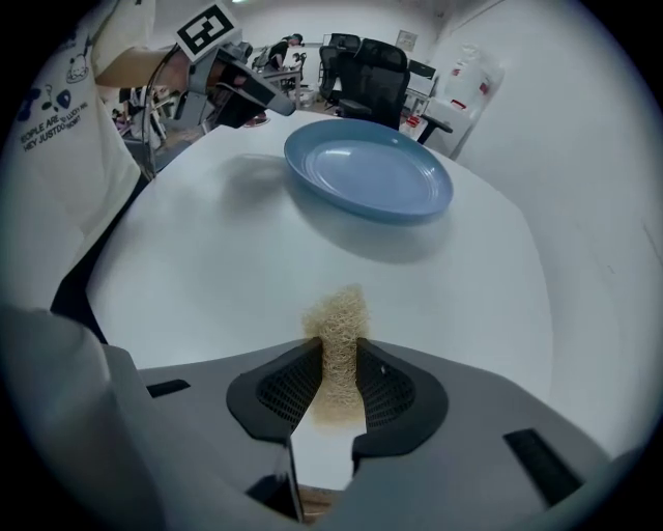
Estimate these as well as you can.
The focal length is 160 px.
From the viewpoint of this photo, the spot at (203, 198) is seven inches away.
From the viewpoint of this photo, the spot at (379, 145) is ten inches away.
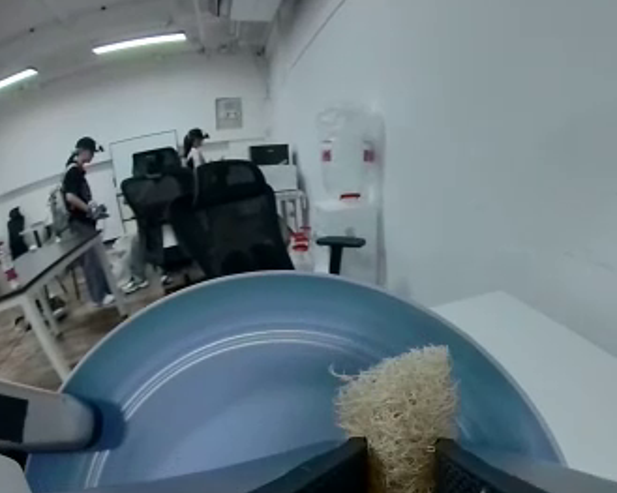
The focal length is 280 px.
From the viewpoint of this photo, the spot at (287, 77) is one hundred thirty-one inches away.
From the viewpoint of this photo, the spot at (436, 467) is three inches away.
